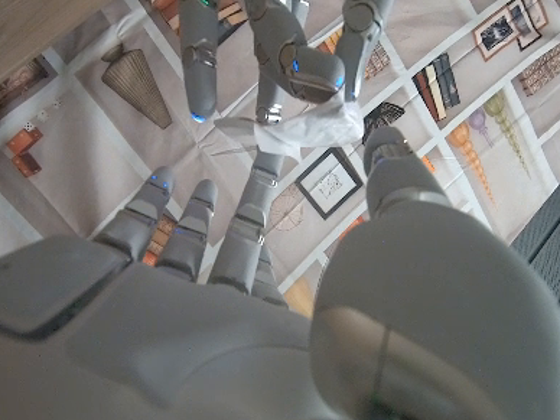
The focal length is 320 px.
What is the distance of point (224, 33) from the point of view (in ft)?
1.807

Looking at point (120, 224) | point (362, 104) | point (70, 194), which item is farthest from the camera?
point (362, 104)

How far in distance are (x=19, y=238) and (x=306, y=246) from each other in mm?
475

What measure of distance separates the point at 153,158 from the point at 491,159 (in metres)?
0.711

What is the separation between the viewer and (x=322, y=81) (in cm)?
14.0

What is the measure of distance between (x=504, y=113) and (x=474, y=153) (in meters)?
0.114

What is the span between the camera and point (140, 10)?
20.00 inches

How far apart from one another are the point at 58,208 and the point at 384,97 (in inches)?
24.17

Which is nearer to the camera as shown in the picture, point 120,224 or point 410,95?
point 120,224

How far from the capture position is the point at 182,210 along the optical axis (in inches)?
21.60

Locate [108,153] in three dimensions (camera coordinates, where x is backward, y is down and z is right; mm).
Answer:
(-509, -84, -278)

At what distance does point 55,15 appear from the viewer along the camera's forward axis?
1.350 feet

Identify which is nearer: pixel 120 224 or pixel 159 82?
pixel 120 224

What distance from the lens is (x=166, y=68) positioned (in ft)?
1.727

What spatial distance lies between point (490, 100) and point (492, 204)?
0.212 metres

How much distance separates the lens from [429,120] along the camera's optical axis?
0.682 meters

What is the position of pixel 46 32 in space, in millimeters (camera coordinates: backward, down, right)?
(-426, -224, -319)

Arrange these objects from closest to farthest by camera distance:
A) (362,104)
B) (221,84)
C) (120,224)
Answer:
(120,224), (221,84), (362,104)

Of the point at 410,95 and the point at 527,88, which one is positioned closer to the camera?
the point at 410,95

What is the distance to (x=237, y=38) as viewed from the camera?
0.558 m

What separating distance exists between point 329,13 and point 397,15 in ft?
0.478

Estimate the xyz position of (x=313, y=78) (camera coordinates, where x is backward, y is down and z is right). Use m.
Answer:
(-0.141, -0.053, 0.014)

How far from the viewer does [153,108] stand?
52.5 cm
